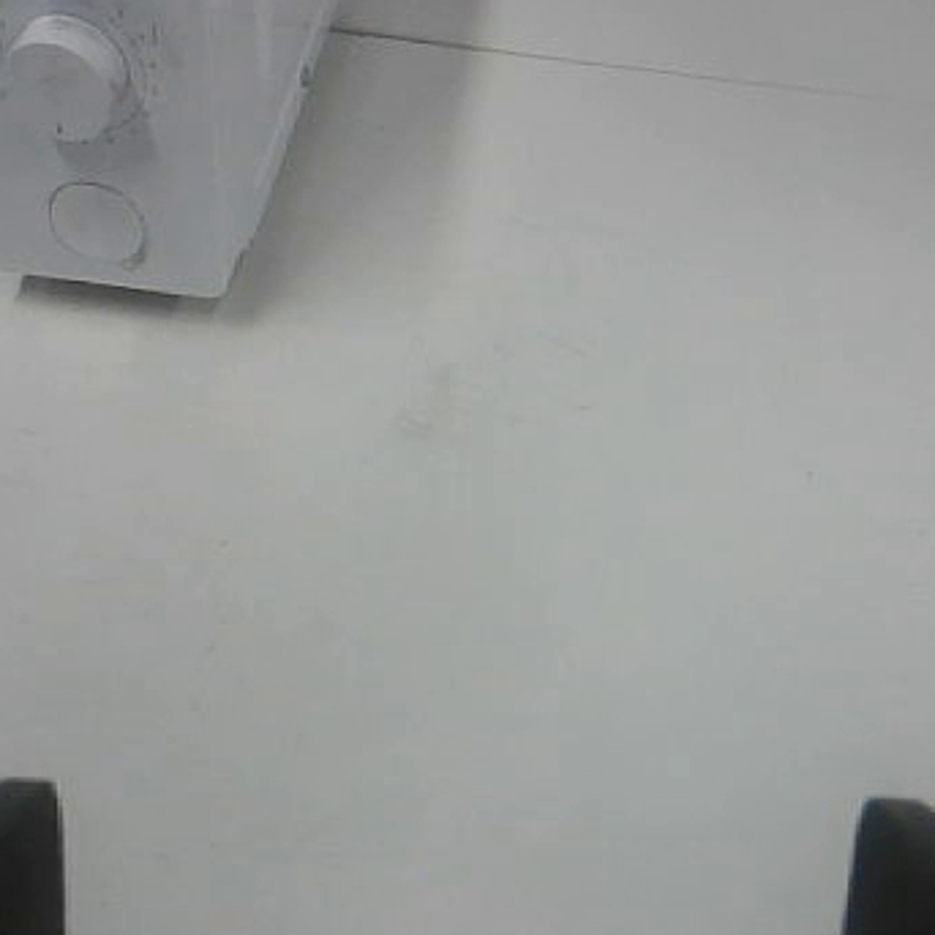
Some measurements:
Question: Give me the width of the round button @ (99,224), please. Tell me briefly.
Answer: Around 3 cm across.

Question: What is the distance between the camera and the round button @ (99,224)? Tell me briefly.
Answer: I'd say 50 cm.

